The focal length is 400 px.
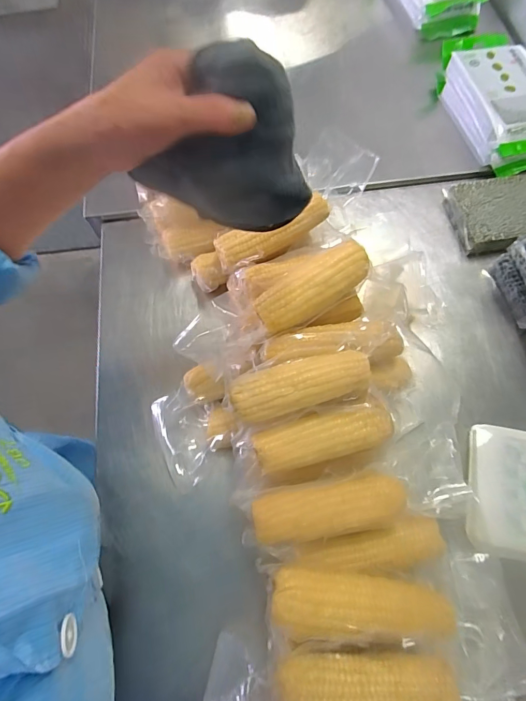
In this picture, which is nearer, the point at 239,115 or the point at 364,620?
the point at 239,115

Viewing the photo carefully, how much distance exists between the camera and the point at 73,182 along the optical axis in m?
0.306

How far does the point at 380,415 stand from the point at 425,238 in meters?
0.313

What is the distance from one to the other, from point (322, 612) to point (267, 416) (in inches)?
6.70

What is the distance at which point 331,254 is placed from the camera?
41.7 cm

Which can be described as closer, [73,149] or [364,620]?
[73,149]

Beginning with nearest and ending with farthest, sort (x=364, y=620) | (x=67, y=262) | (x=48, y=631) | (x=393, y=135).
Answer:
(x=48, y=631) → (x=364, y=620) → (x=393, y=135) → (x=67, y=262)

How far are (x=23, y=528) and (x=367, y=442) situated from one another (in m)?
0.298

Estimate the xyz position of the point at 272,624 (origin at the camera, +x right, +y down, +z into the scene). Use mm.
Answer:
(9, 231, 346)

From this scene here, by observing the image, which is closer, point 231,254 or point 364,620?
point 364,620

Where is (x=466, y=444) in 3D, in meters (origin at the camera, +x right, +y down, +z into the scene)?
(0.246, 0.112, 0.472)

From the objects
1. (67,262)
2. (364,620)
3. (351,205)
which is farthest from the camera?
(67,262)

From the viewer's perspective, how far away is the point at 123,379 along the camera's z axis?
52.8 centimetres

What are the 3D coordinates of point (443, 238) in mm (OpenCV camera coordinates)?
(275, -172, 584)

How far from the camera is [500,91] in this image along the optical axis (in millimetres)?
588

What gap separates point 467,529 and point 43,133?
539 millimetres

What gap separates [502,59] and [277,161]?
598mm

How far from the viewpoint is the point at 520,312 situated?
0.522 meters

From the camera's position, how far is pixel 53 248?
1548 mm

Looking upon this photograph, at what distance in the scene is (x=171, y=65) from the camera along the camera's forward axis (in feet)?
0.900

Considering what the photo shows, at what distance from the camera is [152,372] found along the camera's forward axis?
0.532 meters

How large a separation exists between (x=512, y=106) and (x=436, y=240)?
0.239 meters

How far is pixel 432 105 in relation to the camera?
0.713m
